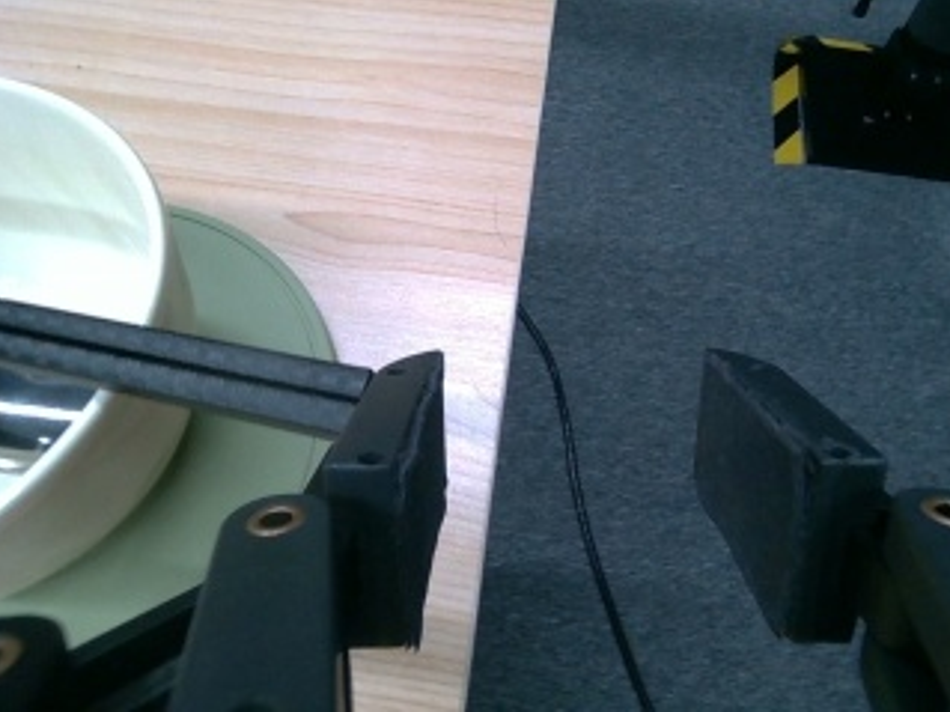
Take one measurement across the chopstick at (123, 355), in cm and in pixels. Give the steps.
True size ≈ 1.2 cm
Edges: (117, 390), (129, 325)
Size in the image = √((129 - 117)² + (390 - 325)²) = 66 px
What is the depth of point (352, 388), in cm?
9.4
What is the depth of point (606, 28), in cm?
129.2
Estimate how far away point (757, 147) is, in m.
1.163
